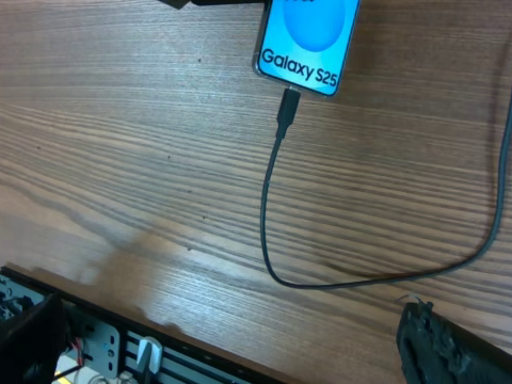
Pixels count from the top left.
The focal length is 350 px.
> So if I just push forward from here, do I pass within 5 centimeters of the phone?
nope
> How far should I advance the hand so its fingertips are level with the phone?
about 17.6 centimeters
